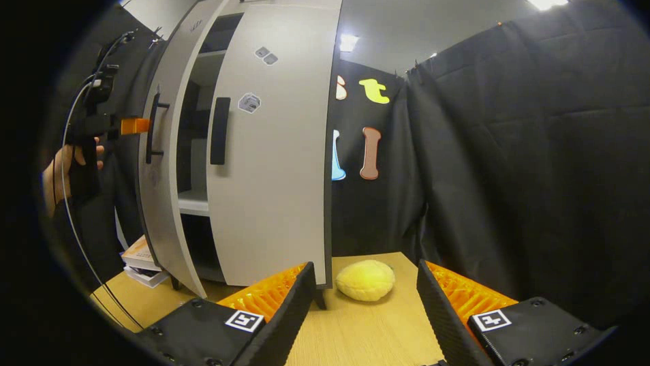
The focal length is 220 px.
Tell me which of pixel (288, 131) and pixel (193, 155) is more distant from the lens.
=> pixel (193, 155)
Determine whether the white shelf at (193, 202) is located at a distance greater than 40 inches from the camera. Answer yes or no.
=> no
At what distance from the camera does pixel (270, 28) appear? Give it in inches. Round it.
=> approximately 15 inches
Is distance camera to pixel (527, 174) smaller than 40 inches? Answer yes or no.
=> yes
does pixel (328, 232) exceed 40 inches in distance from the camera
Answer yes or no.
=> no
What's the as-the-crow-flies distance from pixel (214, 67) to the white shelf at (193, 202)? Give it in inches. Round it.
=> approximately 19 inches
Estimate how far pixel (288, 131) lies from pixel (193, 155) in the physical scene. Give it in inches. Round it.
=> approximately 20 inches
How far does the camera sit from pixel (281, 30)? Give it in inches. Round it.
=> approximately 15 inches
